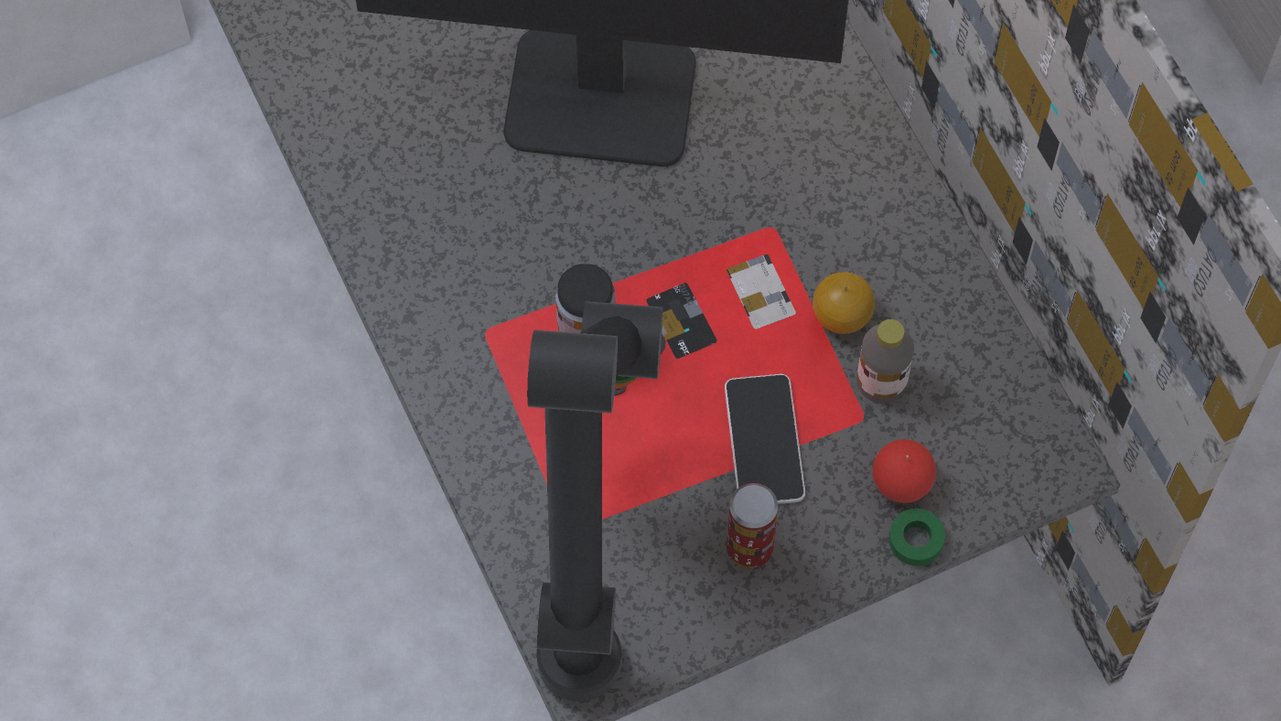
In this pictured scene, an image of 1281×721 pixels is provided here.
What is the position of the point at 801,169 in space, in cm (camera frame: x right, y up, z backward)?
(19.3, 23.0, -342.0)

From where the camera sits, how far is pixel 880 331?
318.2 cm

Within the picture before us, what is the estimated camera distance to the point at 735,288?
10.998 ft

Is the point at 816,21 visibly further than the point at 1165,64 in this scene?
Yes

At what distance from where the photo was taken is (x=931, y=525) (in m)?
3.207

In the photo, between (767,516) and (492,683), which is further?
(492,683)

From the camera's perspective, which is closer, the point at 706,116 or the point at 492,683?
the point at 706,116

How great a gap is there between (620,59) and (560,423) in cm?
83.5

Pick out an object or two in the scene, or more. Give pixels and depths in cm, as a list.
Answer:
- bottle [885,362]: 320.1 cm

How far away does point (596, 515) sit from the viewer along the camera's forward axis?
2.816 m

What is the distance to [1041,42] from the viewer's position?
10.778ft

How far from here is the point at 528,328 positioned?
10.933 feet

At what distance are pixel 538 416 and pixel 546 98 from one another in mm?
418

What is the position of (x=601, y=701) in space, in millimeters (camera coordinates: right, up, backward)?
(-43, -377, -3142)

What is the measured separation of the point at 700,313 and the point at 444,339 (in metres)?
0.302

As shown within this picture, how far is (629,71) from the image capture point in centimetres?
346.5

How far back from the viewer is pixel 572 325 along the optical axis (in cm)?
321.8

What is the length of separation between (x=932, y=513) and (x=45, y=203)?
1772mm
